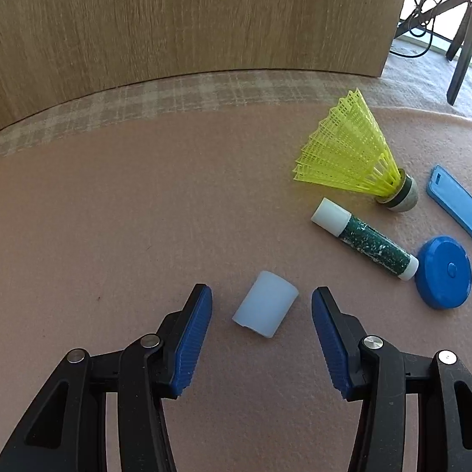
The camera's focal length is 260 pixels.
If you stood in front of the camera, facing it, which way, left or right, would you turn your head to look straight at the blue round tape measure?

left

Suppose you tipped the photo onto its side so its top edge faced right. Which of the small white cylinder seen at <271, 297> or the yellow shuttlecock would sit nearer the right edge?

the yellow shuttlecock

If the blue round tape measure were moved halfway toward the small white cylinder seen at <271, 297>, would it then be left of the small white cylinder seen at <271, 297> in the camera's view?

no

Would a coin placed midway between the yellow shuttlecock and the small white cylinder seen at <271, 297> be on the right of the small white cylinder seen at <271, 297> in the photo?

yes

